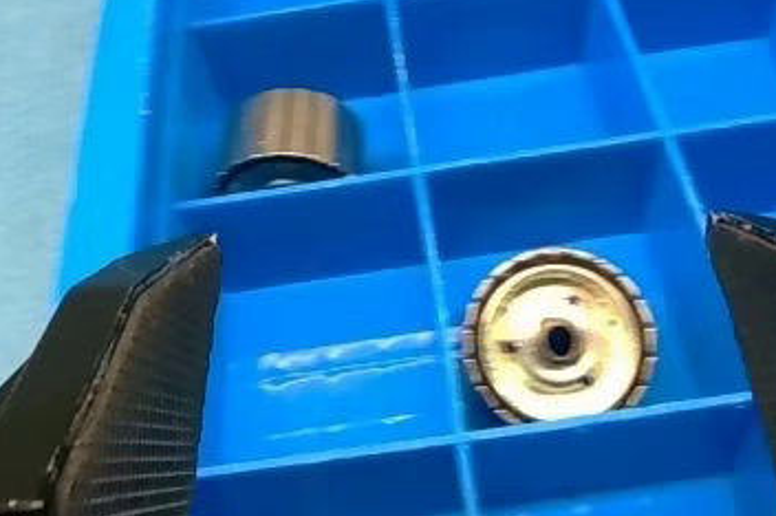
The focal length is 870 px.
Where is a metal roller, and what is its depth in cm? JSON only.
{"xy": [296, 137], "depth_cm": 19.1}
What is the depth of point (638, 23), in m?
0.230
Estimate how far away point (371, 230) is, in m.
0.190
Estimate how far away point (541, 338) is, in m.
0.163
